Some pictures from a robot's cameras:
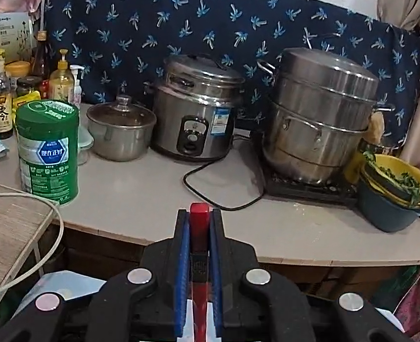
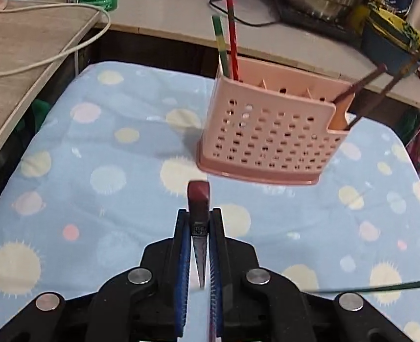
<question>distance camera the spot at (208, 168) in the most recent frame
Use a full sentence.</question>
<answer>The spot at (208, 168) in the most recent frame lies at roughly 40.6cm from the camera.</answer>
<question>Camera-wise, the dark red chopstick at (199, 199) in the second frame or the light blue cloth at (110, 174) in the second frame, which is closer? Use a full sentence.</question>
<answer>Of the dark red chopstick at (199, 199) in the second frame and the light blue cloth at (110, 174) in the second frame, the lower depth value goes to the dark red chopstick.</answer>
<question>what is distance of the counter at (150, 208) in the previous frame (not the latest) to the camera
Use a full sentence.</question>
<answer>The estimated depth of the counter at (150, 208) in the previous frame (not the latest) from the camera is 62.5cm.</answer>
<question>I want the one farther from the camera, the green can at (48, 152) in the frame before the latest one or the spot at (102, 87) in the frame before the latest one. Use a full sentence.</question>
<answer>Of the two, the green can at (48, 152) in the frame before the latest one and the spot at (102, 87) in the frame before the latest one, the farther is the spot at (102, 87) in the frame before the latest one.</answer>
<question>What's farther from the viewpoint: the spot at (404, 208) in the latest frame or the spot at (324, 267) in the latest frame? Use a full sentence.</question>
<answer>Measured from the camera, the farther of the spot at (404, 208) in the latest frame and the spot at (324, 267) in the latest frame is the spot at (404, 208) in the latest frame.</answer>
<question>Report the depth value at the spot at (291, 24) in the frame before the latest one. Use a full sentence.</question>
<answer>In camera coordinates, the spot at (291, 24) in the frame before the latest one has a depth of 88.9cm.</answer>
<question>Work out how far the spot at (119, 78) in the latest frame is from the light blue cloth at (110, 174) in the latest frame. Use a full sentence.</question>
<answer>The actual distance between the spot at (119, 78) in the latest frame and the light blue cloth at (110, 174) in the latest frame is close to 21.7cm.</answer>
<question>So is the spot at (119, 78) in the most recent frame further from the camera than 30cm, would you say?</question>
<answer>yes</answer>
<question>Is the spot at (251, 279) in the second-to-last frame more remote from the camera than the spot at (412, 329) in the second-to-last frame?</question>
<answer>no</answer>
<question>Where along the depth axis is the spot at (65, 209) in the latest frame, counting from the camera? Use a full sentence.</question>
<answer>Relative to the camera, the spot at (65, 209) in the latest frame sits at a depth of 32.2cm.</answer>
